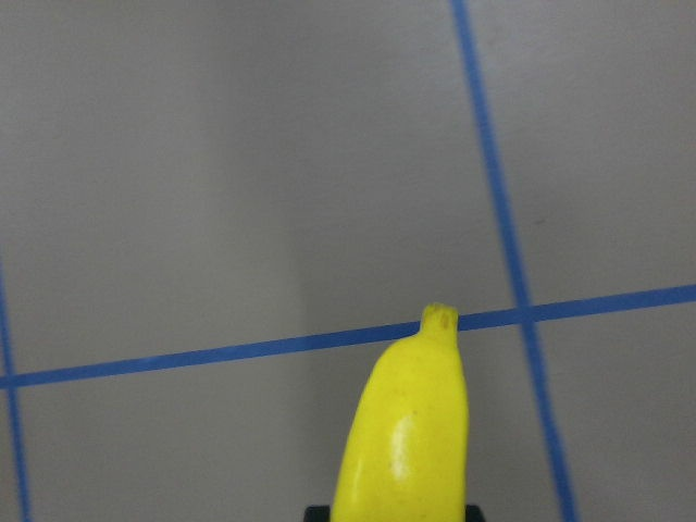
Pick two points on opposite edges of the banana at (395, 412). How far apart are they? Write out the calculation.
Actual size: about 3.5 cm
Opposite edges: (356, 411), (468, 416)
Size in the image = sqrt((468 - 356)^2 + (416 - 411)^2) = 112 px
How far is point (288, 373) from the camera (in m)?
0.35
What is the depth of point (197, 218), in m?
0.37
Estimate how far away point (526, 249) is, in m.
0.32
